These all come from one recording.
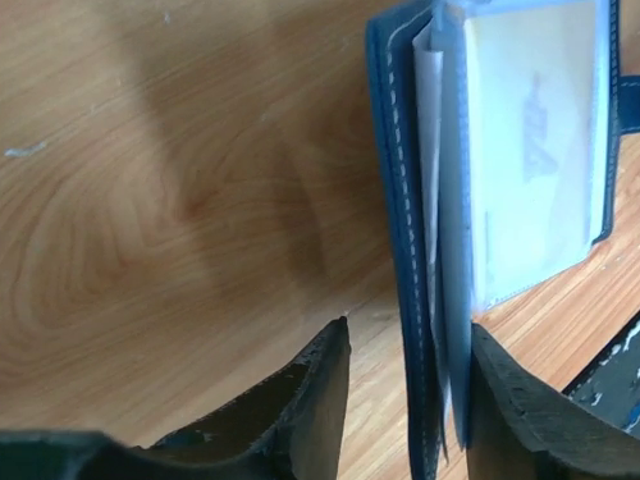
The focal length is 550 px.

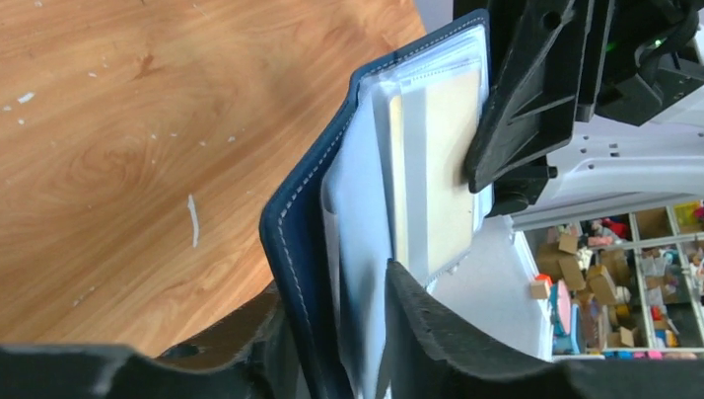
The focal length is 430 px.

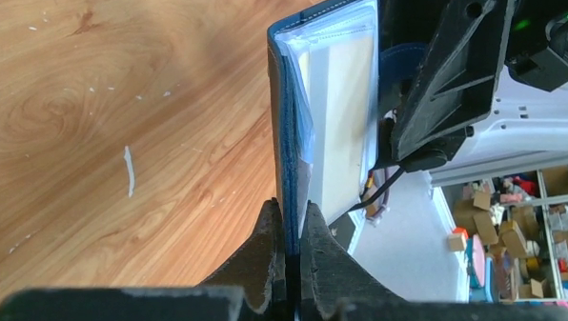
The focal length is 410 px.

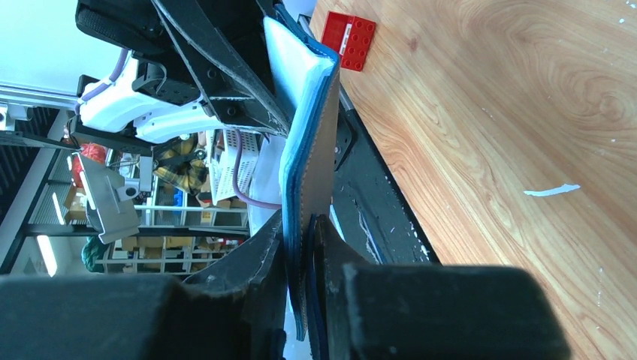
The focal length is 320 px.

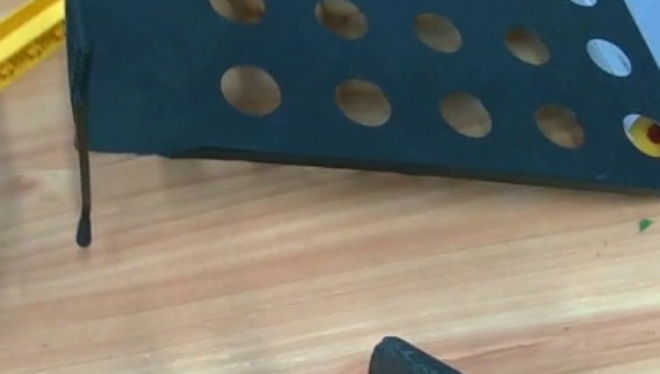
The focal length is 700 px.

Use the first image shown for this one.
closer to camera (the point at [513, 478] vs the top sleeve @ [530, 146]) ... the point at [513, 478]
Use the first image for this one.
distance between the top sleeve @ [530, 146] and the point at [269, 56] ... 8 cm
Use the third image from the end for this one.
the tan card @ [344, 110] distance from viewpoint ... 18 cm
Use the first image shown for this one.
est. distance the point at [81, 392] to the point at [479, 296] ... 11 cm
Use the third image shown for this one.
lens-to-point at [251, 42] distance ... 42 cm
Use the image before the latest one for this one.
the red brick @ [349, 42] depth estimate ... 41 cm
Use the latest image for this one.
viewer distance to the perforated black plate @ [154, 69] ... 23 cm
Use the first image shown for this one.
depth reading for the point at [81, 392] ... 14 cm
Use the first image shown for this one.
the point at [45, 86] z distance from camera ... 12 cm
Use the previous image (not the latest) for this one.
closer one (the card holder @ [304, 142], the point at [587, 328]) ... the card holder @ [304, 142]
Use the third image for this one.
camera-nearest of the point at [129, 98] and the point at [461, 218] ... the point at [129, 98]
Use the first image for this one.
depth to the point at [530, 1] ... 15 cm
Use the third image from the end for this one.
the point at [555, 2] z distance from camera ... 27 cm
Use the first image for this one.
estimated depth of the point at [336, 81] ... 14 cm
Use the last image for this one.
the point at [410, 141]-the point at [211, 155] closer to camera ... the point at [211, 155]
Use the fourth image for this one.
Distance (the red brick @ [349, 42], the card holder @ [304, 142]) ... 36 cm
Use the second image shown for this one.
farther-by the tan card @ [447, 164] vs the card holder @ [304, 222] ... 7 cm
